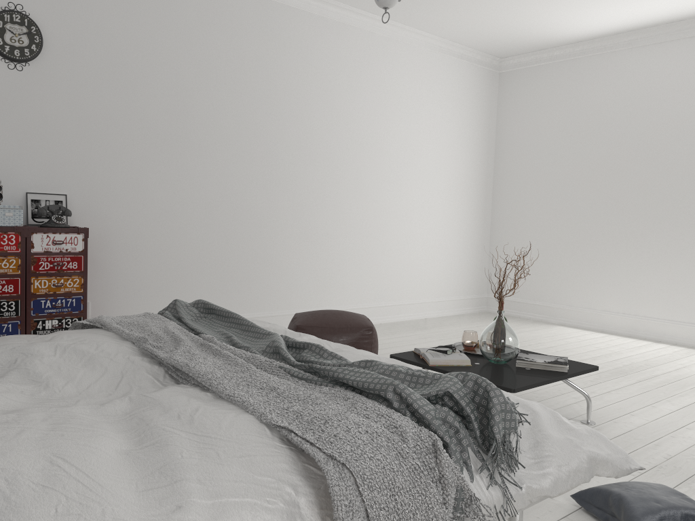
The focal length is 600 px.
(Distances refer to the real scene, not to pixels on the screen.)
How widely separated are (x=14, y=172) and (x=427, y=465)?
144 inches

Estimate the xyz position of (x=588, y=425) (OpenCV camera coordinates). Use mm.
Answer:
(1302, 891, 3257)

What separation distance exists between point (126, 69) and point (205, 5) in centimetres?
87

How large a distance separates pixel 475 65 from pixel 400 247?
2378 mm

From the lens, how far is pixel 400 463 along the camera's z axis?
52.7 inches

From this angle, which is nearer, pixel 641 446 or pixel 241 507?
pixel 241 507

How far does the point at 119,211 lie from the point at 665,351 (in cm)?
475

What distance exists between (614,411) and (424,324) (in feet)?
9.36

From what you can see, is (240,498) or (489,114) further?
(489,114)

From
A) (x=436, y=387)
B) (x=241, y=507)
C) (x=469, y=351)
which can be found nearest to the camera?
(x=241, y=507)

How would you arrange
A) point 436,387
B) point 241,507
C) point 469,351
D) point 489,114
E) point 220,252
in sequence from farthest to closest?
point 489,114
point 220,252
point 469,351
point 436,387
point 241,507

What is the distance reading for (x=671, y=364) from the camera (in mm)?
4828

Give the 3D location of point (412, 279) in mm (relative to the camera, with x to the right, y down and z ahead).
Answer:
(702, 202, 6518)

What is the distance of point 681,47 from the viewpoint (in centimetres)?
569

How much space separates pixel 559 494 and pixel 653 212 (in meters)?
4.99

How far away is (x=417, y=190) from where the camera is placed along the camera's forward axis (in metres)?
6.47

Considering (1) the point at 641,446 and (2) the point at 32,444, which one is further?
(1) the point at 641,446

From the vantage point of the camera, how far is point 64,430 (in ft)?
4.36

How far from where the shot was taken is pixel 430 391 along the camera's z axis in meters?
1.66

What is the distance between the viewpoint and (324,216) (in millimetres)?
5660

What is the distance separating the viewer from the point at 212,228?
4.92m

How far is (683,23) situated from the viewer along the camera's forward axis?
5600 mm

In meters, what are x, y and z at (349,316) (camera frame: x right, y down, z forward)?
(0.01, 0.38, 4.06)
